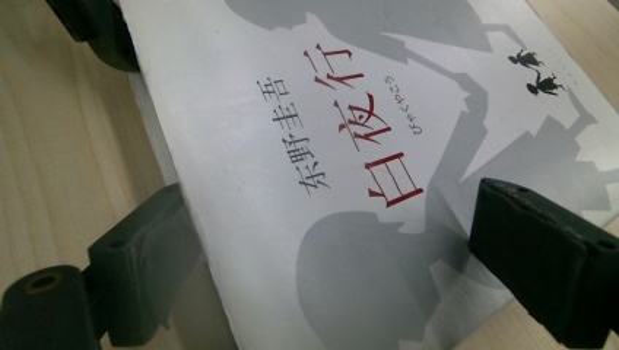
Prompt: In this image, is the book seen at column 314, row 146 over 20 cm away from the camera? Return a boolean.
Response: false

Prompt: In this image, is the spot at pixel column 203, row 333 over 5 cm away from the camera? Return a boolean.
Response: true

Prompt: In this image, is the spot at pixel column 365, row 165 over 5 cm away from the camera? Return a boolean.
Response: true

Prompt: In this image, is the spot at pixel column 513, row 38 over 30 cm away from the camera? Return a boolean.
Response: false

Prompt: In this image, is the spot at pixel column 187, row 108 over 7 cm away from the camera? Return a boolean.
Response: true

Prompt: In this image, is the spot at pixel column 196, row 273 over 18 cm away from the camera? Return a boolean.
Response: false

